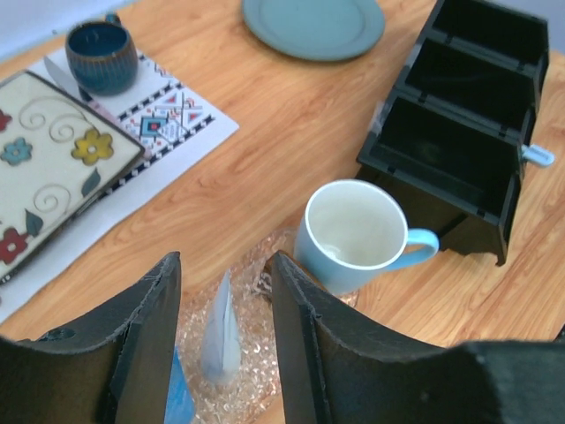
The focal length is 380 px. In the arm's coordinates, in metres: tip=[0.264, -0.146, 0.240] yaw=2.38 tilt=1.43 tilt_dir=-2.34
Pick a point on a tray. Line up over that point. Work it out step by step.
Tray: pixel (11, 167)
Going straight down, the gripper lands at: (224, 309)
Gap right in the picture ≈ -0.241 m
Gap up in the picture ≈ 0.203 m
Picture right, in the arm's axes = (cos(yaw), sin(yaw)) = (cos(2.38), sin(2.38)) = (-0.724, 0.690)
Picture up, in the arm's axes = (-sin(yaw), cos(yaw)) = (-0.690, -0.724)
Move = gap right × picture right + gap up × picture up = -0.241 × (-0.724, 0.690) + 0.203 × (-0.690, -0.724) = (0.034, -0.313) m
Target = tip + move = (0.264, -0.146) + (0.034, -0.313) = (0.298, -0.459) m
Length of the move = √(0.034² + (-0.313)²) = 0.315 m
Lined up before moving (within 0.02 m)? 0.315 ≥ 0.02, so no
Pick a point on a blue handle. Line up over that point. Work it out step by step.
Blue handle: pixel (424, 238)
Going straight down, the gripper lands at: (224, 309)
Gap right in the picture ≈ 0.163 m
Gap up in the picture ≈ 0.082 m
Picture right, in the arm's axes = (cos(yaw), sin(yaw)) = (cos(2.38), sin(2.38)) = (-0.724, 0.690)
Picture up, in the arm's axes = (-sin(yaw), cos(yaw)) = (-0.690, -0.724)
Move = gap right × picture right + gap up × picture up = 0.163 × (-0.724, 0.690) + 0.082 × (-0.690, -0.724) = (-0.175, 0.053) m
Target = tip + move = (0.264, -0.146) + (-0.175, 0.053) = (0.089, -0.093) m
Length of the move = √((-0.175)² + 0.053²) = 0.183 m
Lined up before moving (within 0.02 m)? 0.183 ≥ 0.02, so no
